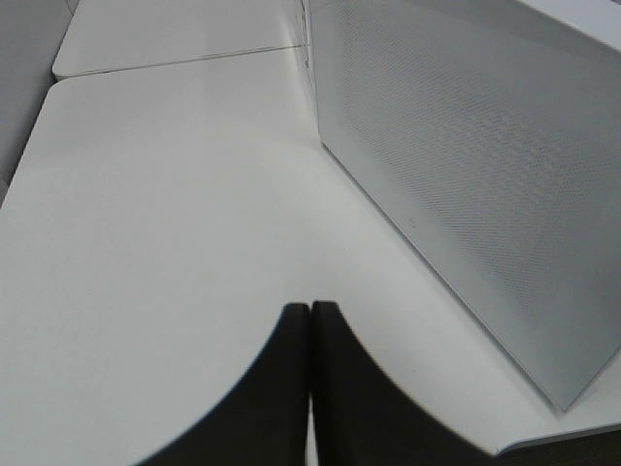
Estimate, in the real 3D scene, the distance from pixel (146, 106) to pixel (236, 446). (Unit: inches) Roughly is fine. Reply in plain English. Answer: Just about 25 inches.
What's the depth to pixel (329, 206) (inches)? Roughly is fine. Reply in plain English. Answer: That's 19 inches.
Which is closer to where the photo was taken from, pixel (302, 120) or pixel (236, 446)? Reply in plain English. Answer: Going with pixel (236, 446).
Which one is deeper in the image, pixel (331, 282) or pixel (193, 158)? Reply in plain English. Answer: Pixel (193, 158) is further away.
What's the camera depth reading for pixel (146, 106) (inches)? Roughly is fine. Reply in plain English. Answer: That's 25 inches.
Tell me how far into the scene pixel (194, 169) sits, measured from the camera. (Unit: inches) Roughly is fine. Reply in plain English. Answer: 22 inches.
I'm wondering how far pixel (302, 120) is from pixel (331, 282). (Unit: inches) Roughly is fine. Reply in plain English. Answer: Close to 9 inches.
